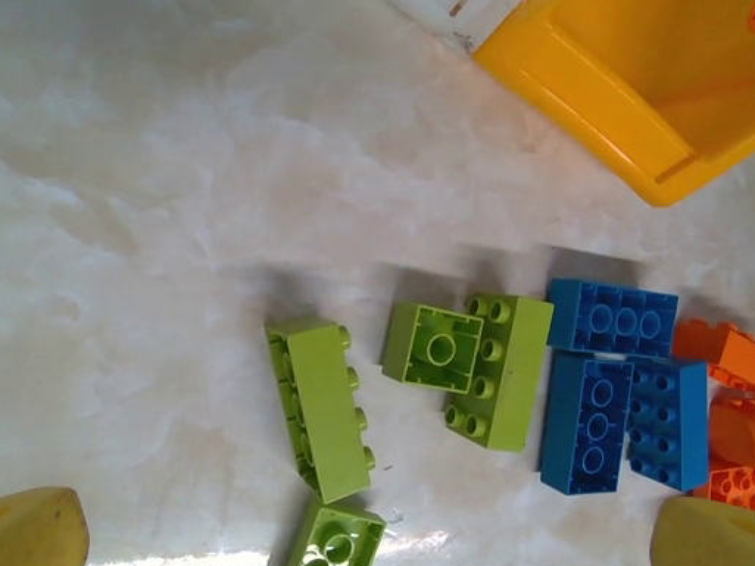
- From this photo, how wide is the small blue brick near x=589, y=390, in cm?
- I'd estimate 3.8 centimeters.
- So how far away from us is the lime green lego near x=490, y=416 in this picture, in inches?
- The lime green lego near x=490, y=416 sits about 9.2 inches away.
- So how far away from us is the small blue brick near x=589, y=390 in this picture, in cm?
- The depth is 26.9 centimeters.
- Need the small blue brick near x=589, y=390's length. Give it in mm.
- I'd guess 64 millimeters.
